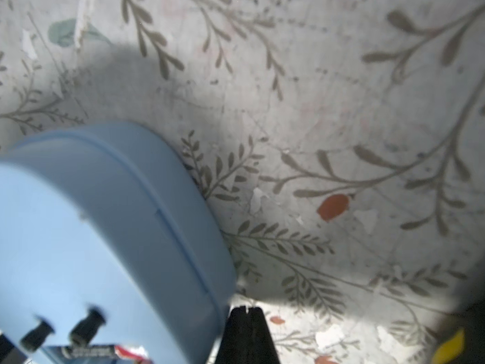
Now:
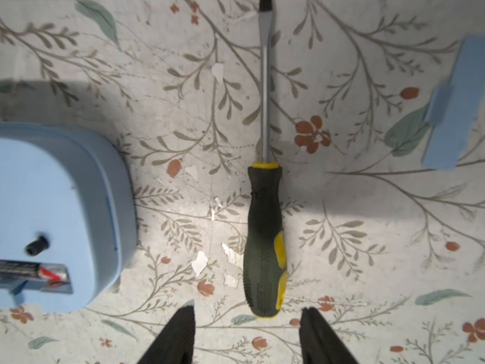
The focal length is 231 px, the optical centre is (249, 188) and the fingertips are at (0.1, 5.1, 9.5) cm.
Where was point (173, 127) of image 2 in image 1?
[356, 138]
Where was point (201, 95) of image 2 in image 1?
[449, 79]
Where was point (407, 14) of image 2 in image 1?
out of view
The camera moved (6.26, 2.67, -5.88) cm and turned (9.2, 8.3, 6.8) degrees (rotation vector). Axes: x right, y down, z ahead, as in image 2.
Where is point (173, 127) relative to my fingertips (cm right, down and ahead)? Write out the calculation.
Match in image 1: (356, 138)
Lens distortion: small
Corrected for the turn = (356, 138) rotated by (-9.2, -8.3, -6.8) degrees = (312, 168)
Parallax in x = 312 - 173 = 139 px
Pixels from centre = 312 - 249 = 63 px
Depth = (focal length * move right - pixels from centre * move ahead) / parallax = (231 * 6.26 - 63 * (-5.88)) / 139 = (1446.06 - (-370.44)) / 139 = 1816.5 / 139 = 13.1 cm
Right of the camera ≈ -4.3 cm
Down from the camera ≈ -3.2 cm
From the fingertips = (right, down, depth) - fingertips = (-4.3, -3.2, 13.1) - (0.1, 5.1, 9.5) = (-4.4, -8.3, 3.6) cm
Between the fingers? no
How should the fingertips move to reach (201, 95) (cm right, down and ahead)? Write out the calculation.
Match in image 1: (449, 79)
Lens distortion: small
Corrected for the turn = (449, 79) rotated by (-9.2, -8.3, -6.8) degrees = (377, 112)
Parallax in x = 377 - 201 = 176 px
Pixels from centre = 377 - 249 = 128 px
Depth = (focal length * move right - pixels from centre * move ahead) / parallax = (231 * 6.26 - 128 * (-5.88)) / 176 = (1446.06 - (-752.64)) / 176 = 2198.7 / 176 = 12.5 cm
Right of the camera ≈ -2.6 cm
Down from the camera ≈ -4.7 cm
From the fingertips = (right, down, depth) - fingertips = (-2.6, -4.7, 12.5) - (0.1, 5.1, 9.5) = (-2.7, -9.8, 3.0) cm
Between the fingers? no
